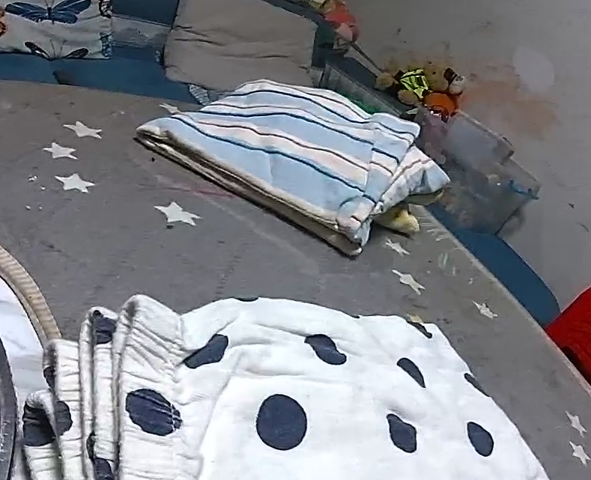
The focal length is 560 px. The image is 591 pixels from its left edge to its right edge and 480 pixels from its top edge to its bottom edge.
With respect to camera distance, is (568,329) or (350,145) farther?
(568,329)

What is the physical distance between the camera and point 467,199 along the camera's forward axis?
1.750 m

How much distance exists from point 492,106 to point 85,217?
1.920 metres

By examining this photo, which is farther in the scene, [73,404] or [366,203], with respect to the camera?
[366,203]

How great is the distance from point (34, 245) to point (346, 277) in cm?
21.6

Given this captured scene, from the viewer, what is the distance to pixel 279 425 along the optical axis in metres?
0.190

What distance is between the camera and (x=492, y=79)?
1.963 metres

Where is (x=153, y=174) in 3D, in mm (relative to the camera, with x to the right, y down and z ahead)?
(-102, -50, 399)

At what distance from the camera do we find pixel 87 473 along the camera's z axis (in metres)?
0.151

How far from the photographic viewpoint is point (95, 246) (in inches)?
11.71

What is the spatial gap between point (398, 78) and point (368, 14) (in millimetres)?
527

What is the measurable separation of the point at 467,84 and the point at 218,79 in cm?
93.0

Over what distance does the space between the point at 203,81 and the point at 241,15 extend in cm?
32.8

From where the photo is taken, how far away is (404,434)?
230 mm

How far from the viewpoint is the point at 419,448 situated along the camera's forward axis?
23.0cm

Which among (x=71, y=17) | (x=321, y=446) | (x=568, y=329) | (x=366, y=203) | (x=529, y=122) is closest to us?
(x=321, y=446)

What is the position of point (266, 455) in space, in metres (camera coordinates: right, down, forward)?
(-0.010, 0.071, 0.176)

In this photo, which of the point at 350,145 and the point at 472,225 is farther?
the point at 472,225

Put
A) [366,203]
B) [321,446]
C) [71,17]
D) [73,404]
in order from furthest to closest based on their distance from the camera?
1. [71,17]
2. [366,203]
3. [321,446]
4. [73,404]

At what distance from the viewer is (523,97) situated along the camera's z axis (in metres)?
1.865

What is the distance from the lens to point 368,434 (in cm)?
21.3

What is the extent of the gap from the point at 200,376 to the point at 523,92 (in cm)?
197.5

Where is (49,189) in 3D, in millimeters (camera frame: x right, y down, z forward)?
(-151, -37, 325)
